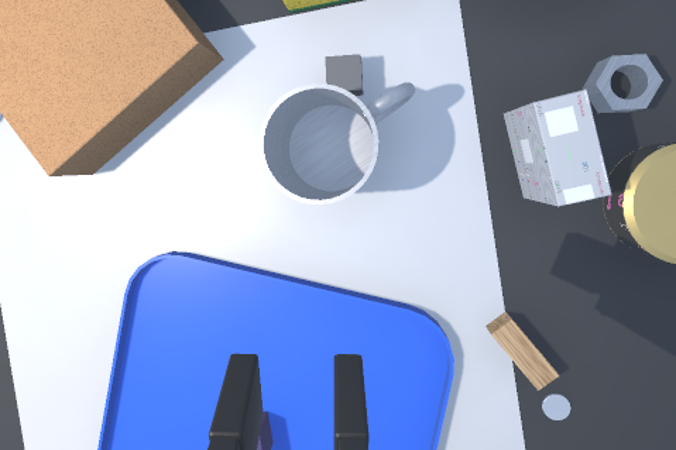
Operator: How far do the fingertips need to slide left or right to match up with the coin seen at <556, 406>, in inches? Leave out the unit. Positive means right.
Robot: 7.5
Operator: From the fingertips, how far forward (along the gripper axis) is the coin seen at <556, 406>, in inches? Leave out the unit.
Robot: 5.4
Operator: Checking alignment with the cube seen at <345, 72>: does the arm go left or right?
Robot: right
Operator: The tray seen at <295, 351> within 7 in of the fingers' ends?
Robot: No
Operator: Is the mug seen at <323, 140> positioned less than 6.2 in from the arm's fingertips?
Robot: No
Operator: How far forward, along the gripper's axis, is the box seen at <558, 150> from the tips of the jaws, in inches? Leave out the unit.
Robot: 6.1
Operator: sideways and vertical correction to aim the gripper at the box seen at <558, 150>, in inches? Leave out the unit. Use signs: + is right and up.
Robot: (6.0, 0.8)
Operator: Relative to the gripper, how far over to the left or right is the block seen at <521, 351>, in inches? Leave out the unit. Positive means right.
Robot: 6.1
